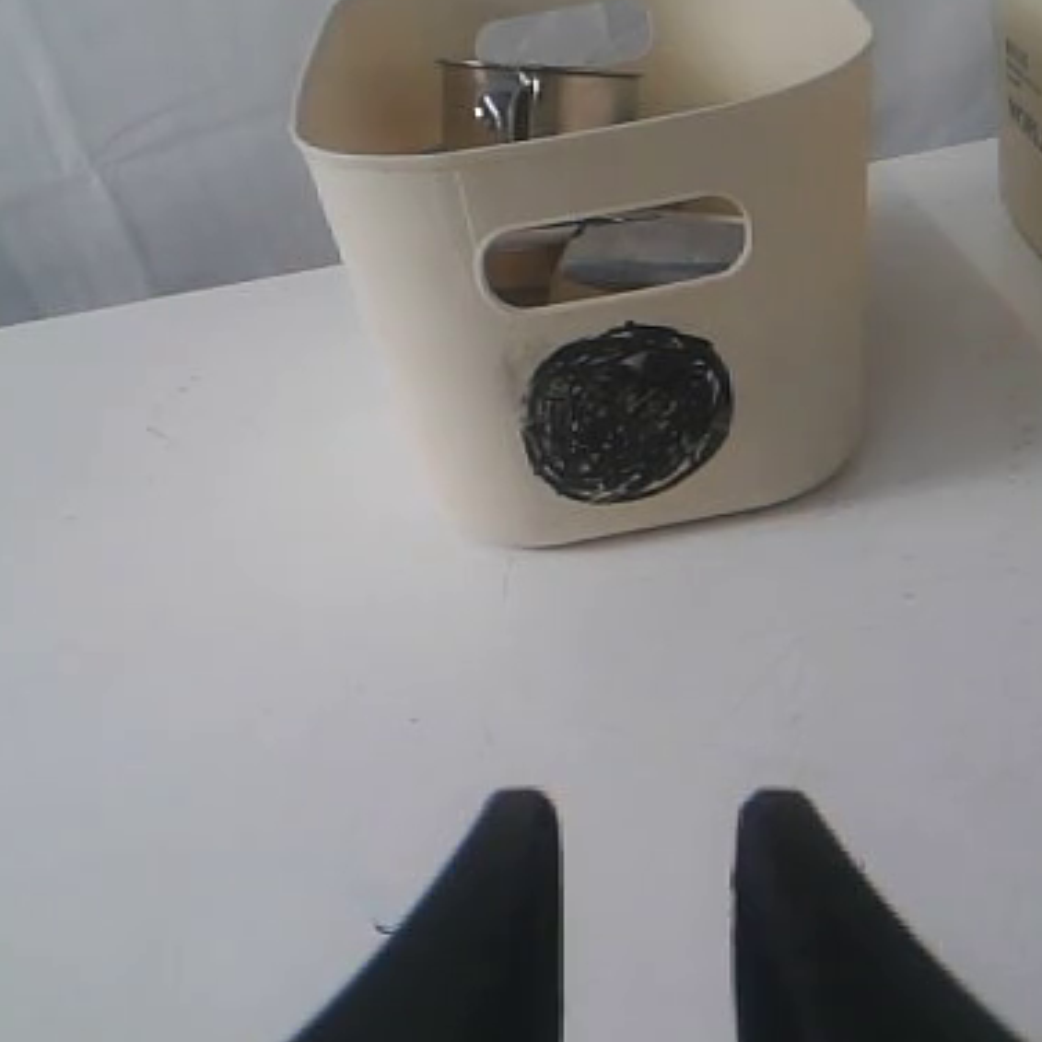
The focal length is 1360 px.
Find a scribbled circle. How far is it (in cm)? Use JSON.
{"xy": [628, 404], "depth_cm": 43.3}
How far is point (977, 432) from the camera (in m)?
0.50
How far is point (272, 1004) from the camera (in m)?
0.33
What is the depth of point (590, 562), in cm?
46.8
